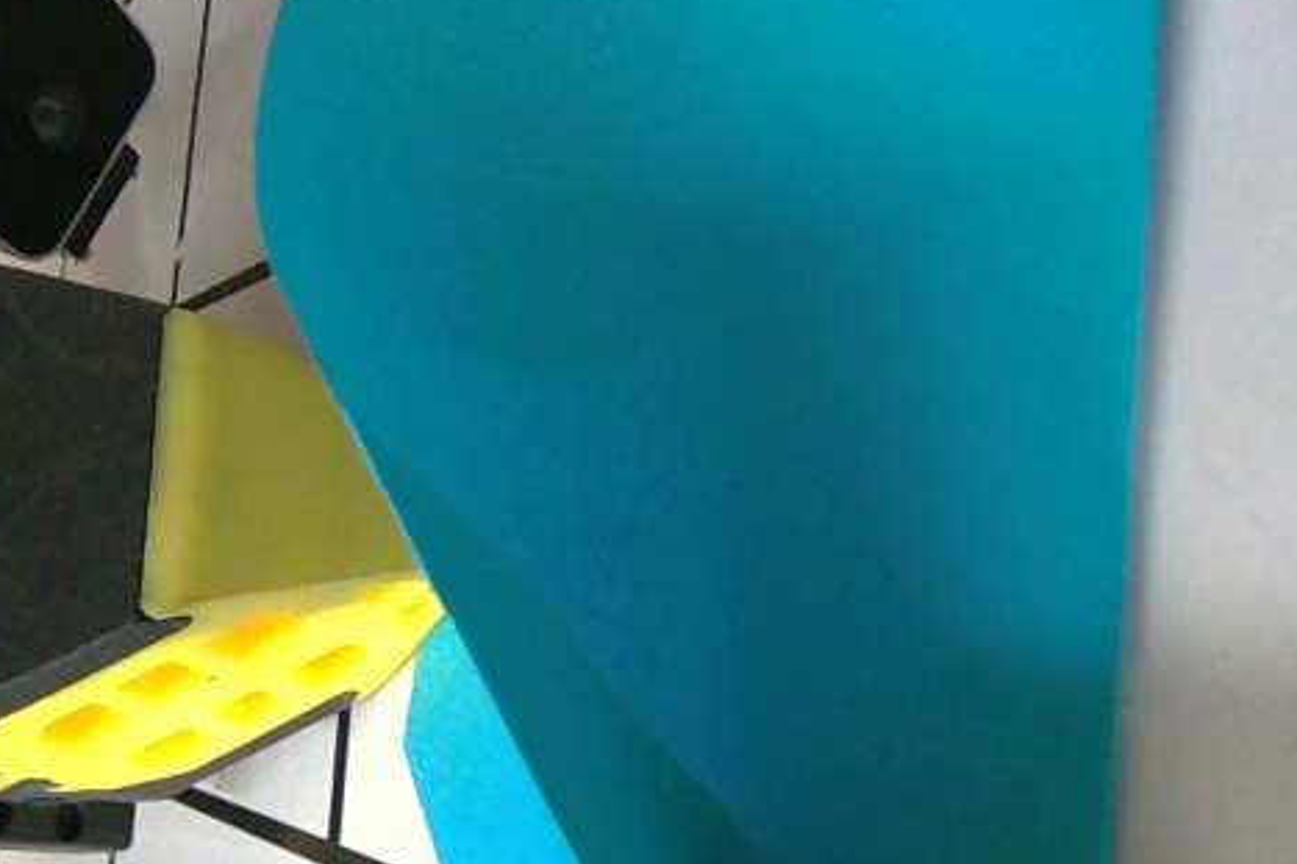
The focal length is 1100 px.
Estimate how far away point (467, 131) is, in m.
0.113
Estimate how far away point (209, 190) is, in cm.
23.4
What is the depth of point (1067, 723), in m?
0.084
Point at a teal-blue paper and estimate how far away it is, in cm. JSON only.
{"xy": [712, 265], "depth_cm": 11.0}
